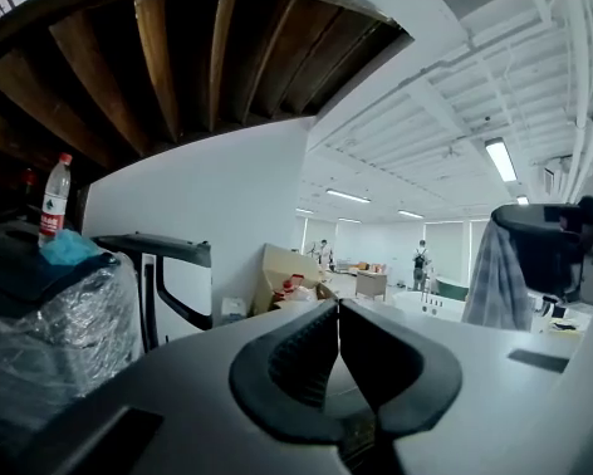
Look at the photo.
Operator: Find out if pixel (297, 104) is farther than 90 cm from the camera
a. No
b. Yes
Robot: b.
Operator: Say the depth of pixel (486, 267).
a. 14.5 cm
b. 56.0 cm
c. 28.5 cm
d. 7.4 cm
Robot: a.
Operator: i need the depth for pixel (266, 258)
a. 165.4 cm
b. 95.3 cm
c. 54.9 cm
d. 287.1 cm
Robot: a.
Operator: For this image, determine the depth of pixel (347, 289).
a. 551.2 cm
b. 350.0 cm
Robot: a.
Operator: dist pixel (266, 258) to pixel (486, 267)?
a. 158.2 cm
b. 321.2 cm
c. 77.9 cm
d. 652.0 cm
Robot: a.
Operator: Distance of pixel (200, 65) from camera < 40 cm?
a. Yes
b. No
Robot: b.
